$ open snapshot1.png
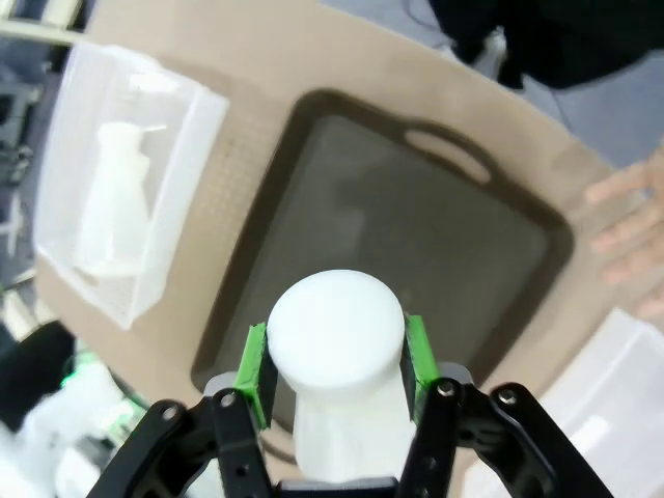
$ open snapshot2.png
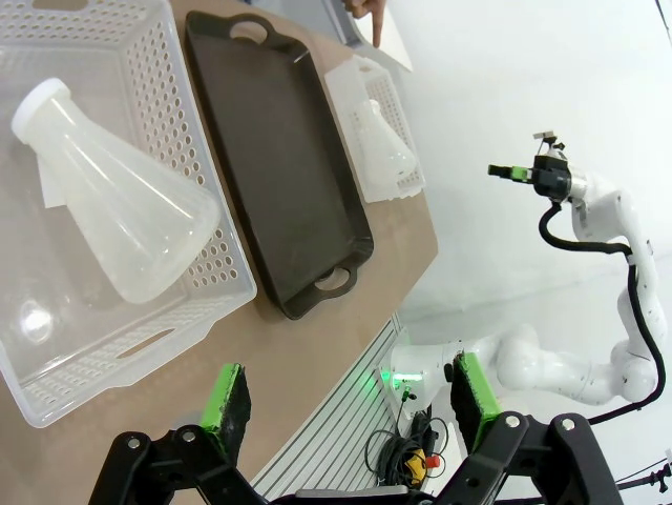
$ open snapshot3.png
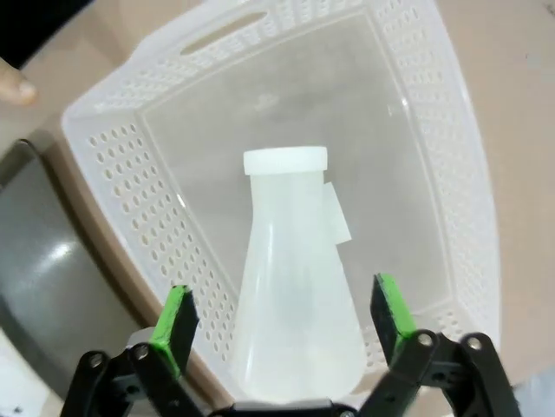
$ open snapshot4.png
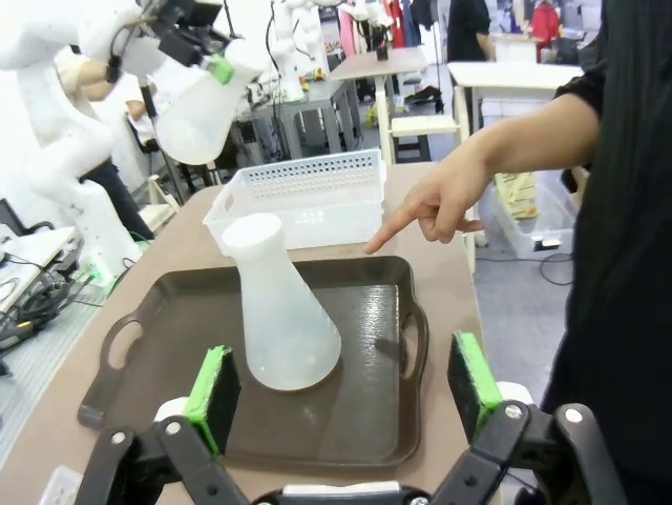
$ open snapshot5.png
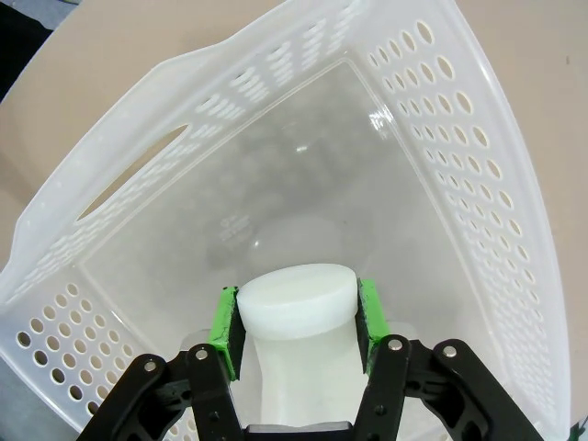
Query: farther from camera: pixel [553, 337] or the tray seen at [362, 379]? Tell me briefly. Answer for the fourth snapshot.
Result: I'd go with pixel [553, 337].
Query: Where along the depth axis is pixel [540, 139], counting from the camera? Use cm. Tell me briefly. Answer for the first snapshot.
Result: Roughly 29.5 cm.
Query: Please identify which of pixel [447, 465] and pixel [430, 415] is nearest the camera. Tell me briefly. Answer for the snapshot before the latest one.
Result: That's pixel [447, 465].
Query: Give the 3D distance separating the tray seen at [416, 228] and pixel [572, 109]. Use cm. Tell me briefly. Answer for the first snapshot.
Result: Approximately 97.6 cm.
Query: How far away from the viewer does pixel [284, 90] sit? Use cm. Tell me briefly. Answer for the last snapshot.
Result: Somewhere near 13.5 cm.
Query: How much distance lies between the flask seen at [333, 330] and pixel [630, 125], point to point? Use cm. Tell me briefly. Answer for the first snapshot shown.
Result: Approximately 128.8 cm.
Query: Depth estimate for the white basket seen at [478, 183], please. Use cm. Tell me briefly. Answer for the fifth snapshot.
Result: Depth: 11.4 cm.
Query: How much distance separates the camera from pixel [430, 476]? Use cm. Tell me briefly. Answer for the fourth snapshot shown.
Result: Its depth is about 28.0 cm.
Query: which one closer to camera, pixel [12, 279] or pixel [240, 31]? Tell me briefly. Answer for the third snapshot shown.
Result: The closer one is pixel [240, 31].
